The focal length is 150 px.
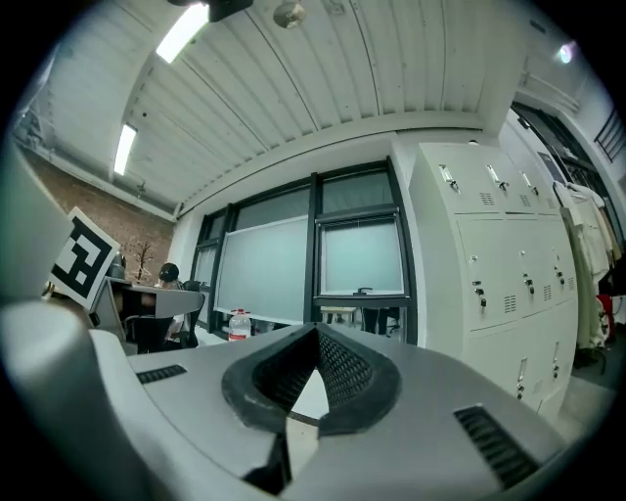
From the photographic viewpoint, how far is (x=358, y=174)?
1.69 m

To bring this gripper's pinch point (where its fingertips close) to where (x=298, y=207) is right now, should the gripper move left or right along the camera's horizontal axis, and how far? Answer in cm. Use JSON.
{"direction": "left", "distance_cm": 21.9}

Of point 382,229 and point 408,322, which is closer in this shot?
point 408,322

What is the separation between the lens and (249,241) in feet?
6.59

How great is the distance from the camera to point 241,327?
139.1 cm

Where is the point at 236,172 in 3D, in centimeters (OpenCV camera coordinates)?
(-124.5, -123.2, 198.6)

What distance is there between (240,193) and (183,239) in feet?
5.38

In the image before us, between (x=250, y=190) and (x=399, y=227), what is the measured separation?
2.15 metres

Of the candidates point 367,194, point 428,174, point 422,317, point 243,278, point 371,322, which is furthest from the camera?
point 243,278

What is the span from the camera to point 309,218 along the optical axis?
5.165 ft

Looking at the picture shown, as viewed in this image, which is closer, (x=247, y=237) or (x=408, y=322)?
(x=408, y=322)

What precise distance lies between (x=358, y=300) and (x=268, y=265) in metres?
1.11

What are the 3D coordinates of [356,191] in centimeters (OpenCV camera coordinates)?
(48.7, -71.9, 165.9)

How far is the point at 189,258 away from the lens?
238.3 centimetres

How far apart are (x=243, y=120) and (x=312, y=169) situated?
1.05 metres

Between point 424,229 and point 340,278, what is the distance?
0.84 metres

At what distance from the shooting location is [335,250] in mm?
1494

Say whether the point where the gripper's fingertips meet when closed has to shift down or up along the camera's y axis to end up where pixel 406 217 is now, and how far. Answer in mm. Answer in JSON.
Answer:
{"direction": "up", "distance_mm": 354}

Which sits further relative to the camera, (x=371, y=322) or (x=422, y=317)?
(x=371, y=322)

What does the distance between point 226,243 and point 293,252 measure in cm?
138.4

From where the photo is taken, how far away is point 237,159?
5.982 ft

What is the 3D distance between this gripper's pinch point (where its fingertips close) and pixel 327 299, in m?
1.27

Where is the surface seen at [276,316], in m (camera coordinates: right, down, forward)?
(-0.433, 0.716, 1.513)

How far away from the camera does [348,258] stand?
140.9 cm

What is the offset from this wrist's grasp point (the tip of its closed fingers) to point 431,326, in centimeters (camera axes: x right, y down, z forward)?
(62.6, 34.7, 51.1)

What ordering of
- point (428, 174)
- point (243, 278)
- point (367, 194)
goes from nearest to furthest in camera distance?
1. point (428, 174)
2. point (367, 194)
3. point (243, 278)

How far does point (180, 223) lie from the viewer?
9.085 feet
